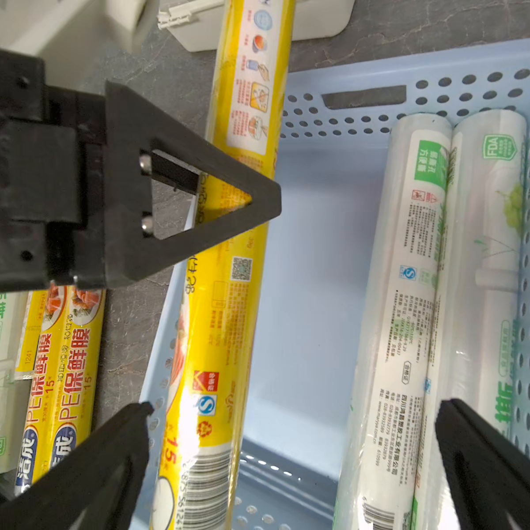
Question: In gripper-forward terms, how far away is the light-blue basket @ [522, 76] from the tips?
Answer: 160 mm.

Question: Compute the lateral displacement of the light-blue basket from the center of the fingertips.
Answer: Right by 149 mm.

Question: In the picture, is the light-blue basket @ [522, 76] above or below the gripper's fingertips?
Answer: Above.

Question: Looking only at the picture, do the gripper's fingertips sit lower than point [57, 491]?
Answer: No.

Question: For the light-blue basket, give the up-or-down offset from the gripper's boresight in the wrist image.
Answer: Up by 101 mm.

